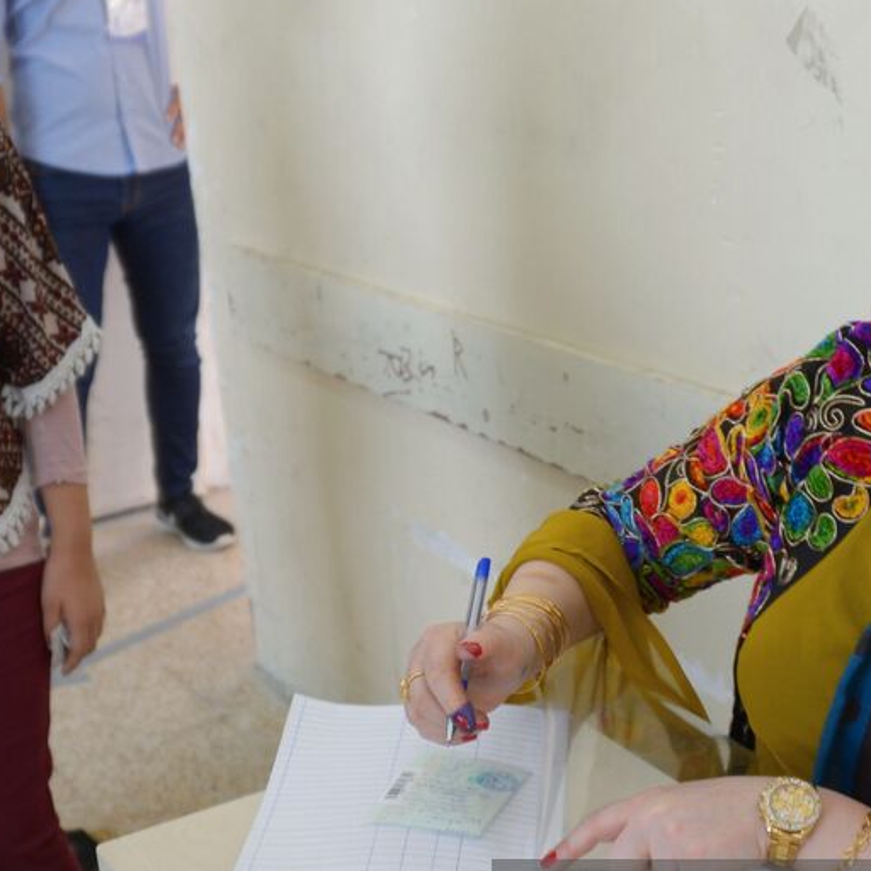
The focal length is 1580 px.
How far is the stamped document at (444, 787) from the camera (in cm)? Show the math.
Edge pixels: (376, 818), (530, 776)
Physical size ≈ 12.2 cm
Apparent size = √((530 - 376)² + (818 - 776)²) = 160 px
Depth = focal length × physical size / apparent size = 1580 × 12.2 / 160 = 120.5 cm
